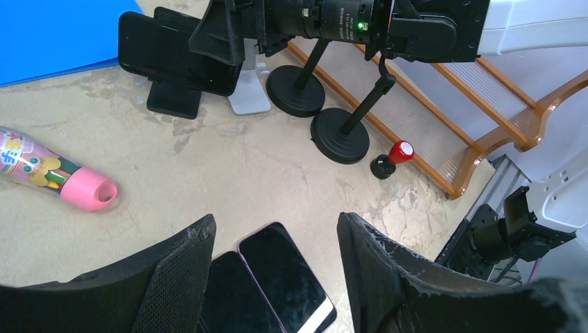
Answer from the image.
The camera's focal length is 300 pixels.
Shifting the pink-capped bottle @ (35,166) onto where the round-base stand @ (344,147) is means going, along the camera's axes, 34.3 centimetres to the right, 3.5 centimetres up and 21.1 centimetres forward.
the pink-capped bottle @ (35,166) is the destination; in depth from the camera, the black stand @ (295,89) goes closer
Taking the black stand @ (295,89) as reference, the pink-capped bottle @ (35,166) appears on the left side in the photo.
